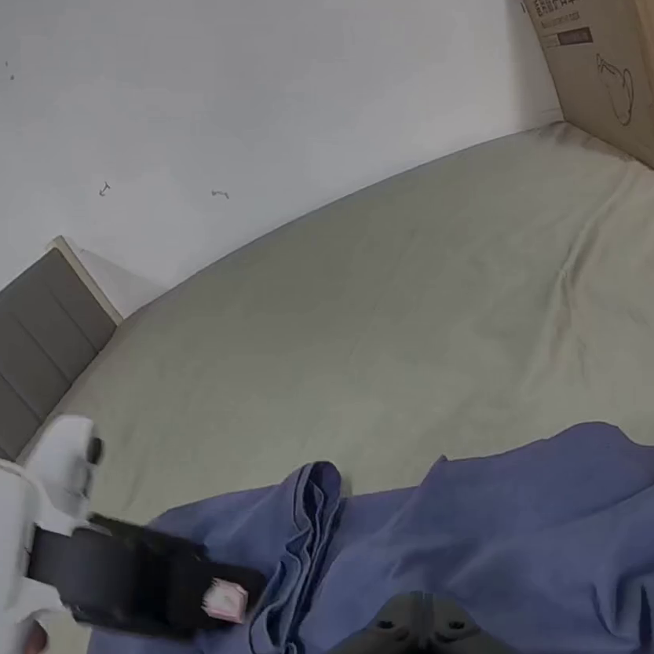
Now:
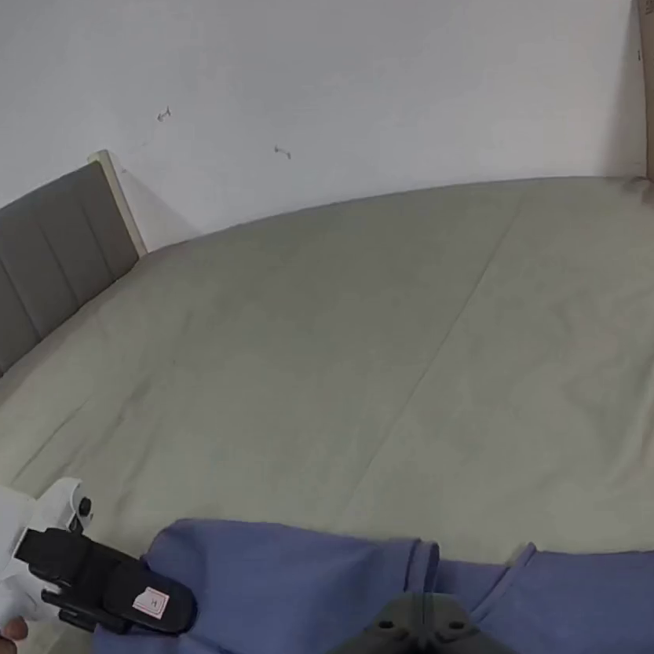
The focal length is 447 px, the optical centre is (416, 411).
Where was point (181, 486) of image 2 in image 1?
[164, 499]
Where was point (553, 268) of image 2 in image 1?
[469, 225]
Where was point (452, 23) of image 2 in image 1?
[339, 30]
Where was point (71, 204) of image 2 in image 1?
[41, 293]
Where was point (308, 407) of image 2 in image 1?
[260, 405]
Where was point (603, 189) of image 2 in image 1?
[520, 142]
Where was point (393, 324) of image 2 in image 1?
[328, 315]
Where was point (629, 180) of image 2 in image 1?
[546, 127]
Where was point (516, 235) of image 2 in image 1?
[436, 207]
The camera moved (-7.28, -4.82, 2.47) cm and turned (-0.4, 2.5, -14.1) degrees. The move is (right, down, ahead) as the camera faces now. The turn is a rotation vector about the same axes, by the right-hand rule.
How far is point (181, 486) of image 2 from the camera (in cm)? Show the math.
In image 1: (164, 499)
Lens distortion: too large to triangulate
Depth ≈ 35.9 cm
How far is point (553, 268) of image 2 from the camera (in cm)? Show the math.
In image 1: (469, 225)
Lens distortion: too large to triangulate
Depth ≈ 55.5 cm
